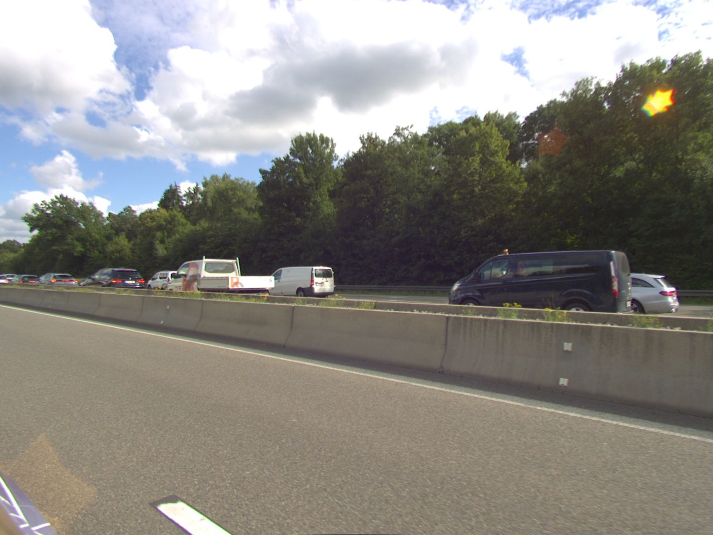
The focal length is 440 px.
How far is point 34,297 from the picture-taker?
70.3ft

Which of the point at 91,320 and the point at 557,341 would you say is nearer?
the point at 557,341

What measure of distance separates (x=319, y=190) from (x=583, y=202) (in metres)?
30.9

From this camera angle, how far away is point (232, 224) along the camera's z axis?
63253 mm

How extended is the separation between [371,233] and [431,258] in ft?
26.5

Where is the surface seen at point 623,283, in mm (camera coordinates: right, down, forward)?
(6333, 359, 10553)

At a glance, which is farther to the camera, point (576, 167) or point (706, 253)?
point (576, 167)

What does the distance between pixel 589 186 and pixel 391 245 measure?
1751cm

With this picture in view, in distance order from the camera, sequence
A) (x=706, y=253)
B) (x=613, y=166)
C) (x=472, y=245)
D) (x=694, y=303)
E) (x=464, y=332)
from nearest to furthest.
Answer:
1. (x=464, y=332)
2. (x=694, y=303)
3. (x=706, y=253)
4. (x=613, y=166)
5. (x=472, y=245)

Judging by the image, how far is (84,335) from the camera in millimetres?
11112

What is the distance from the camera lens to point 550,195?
33.2 metres

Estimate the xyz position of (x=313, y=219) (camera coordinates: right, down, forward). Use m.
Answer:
(-5.05, -5.60, 52.69)

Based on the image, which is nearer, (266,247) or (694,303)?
(694,303)

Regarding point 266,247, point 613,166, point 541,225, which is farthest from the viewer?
point 266,247

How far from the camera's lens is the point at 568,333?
5.45 metres

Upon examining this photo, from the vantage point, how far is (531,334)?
18.7 feet

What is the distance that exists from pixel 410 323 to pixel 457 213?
107 feet

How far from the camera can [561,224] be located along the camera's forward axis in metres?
33.5

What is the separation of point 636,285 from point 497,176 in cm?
2895

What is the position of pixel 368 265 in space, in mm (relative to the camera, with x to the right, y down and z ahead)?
(1205, -192, 44598)

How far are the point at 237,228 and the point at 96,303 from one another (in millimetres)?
47290

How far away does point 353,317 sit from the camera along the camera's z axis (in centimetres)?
779

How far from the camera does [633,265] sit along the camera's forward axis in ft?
34.8
